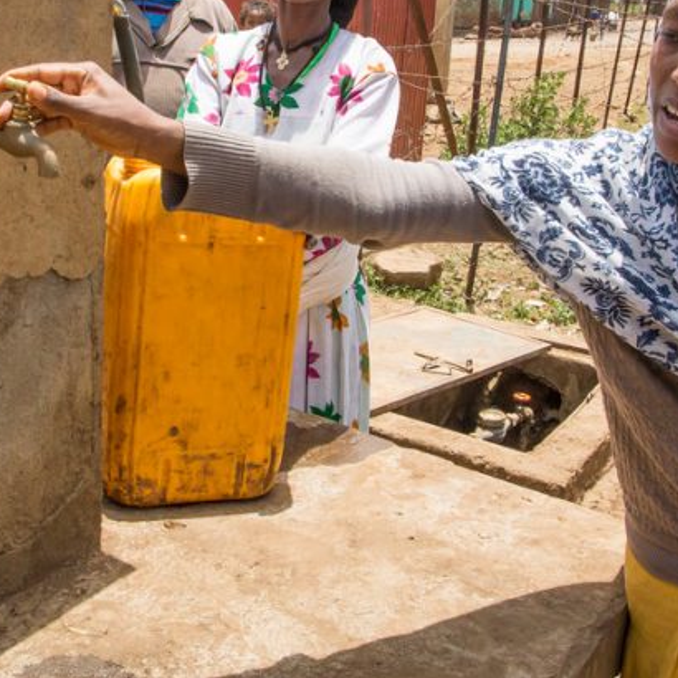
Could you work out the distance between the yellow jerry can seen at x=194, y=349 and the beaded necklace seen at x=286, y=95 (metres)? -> That's roughly 0.6 metres.
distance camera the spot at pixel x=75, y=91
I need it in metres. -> It's 1.4 metres away.
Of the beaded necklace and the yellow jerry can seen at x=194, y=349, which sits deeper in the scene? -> The beaded necklace is more distant.
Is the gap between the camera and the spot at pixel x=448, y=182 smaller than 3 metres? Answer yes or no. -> Yes
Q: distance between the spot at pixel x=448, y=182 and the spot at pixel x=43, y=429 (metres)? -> Around 0.6 metres.
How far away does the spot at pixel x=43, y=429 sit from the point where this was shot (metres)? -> 1.6 metres, roughly.
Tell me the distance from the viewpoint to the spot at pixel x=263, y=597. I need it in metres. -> Depth: 1.7 metres.
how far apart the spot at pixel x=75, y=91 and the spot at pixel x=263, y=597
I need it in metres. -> About 0.7 metres.
